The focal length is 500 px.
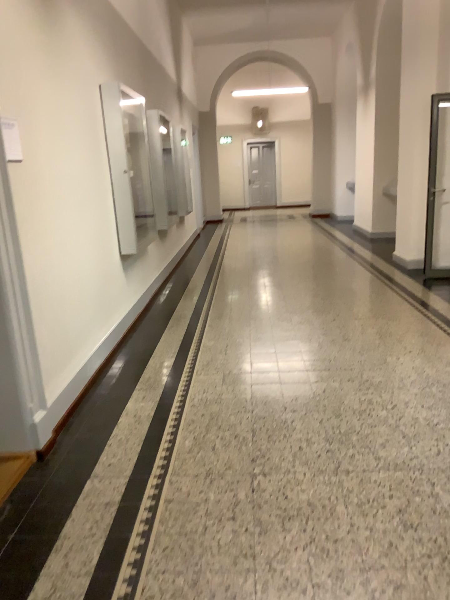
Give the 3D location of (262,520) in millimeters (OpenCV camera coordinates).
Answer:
(154, 933, 2080)

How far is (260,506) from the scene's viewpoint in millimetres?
2166

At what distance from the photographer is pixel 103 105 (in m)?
4.11

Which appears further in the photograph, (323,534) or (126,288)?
(126,288)

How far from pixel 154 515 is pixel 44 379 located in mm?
1080

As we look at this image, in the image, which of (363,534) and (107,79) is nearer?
(363,534)

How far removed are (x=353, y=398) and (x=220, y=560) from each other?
1.50m

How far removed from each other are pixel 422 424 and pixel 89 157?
2.98 m

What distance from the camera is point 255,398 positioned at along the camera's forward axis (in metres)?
3.18

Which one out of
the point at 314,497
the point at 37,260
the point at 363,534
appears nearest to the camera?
the point at 363,534

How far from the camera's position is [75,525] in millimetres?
2104

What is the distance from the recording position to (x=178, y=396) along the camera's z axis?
3281 mm

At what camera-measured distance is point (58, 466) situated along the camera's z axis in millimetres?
2549

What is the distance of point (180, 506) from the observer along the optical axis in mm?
2195

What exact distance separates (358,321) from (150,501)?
9.54 feet

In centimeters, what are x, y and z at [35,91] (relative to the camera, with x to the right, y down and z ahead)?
(-110, -120, 286)

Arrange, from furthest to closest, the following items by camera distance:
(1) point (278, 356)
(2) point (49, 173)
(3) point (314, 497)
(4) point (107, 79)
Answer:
(4) point (107, 79) > (1) point (278, 356) > (2) point (49, 173) > (3) point (314, 497)

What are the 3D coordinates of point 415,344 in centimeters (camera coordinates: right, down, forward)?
(150, 37, 392)

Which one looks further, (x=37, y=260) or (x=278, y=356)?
(x=278, y=356)

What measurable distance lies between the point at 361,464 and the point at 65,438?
162cm

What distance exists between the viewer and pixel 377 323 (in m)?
4.48

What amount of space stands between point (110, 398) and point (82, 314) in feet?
2.13

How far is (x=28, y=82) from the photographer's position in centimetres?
277
